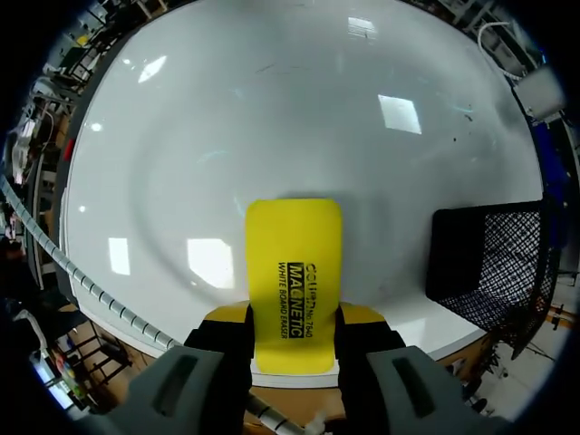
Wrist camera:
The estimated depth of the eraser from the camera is 9 centimetres.
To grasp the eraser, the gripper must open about 4 centimetres.
